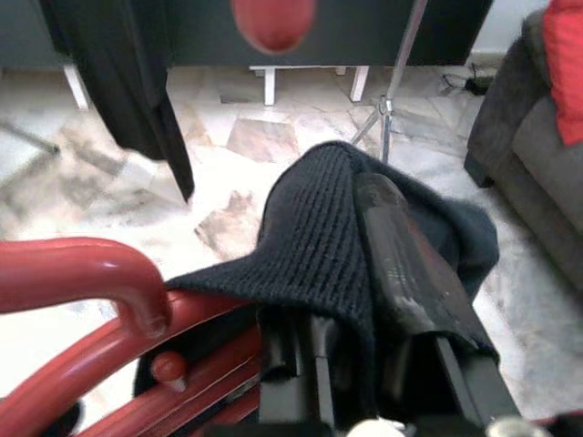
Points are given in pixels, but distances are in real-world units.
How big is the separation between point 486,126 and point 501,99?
10.3cm

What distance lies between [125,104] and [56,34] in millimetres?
236

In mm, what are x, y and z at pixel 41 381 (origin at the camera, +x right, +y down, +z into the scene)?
(-55, 38, 81)

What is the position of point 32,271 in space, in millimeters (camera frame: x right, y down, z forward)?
(-44, 10, 63)

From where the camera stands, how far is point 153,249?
1026 millimetres

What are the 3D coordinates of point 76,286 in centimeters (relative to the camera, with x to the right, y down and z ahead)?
(-3.9, 1.3, 6.7)

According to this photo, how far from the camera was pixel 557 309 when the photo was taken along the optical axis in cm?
99.9

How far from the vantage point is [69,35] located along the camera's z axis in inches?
34.88

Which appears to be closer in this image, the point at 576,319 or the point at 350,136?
the point at 576,319

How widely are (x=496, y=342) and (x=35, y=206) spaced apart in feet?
4.411

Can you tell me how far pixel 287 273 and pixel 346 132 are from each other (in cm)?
144.8

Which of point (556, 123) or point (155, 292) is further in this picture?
point (556, 123)

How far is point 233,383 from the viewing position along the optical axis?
111 millimetres

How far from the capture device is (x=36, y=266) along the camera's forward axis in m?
0.063

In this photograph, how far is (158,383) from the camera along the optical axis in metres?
0.105

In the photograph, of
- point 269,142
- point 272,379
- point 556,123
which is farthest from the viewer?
point 269,142

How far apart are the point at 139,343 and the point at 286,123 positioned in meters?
1.432

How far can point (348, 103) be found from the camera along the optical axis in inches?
62.65

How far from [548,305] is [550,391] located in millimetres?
243

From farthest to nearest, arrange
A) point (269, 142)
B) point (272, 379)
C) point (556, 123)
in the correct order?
1. point (269, 142)
2. point (556, 123)
3. point (272, 379)

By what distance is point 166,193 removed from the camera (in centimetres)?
116.9

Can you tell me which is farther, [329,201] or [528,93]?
[528,93]

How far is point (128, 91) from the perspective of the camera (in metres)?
0.876
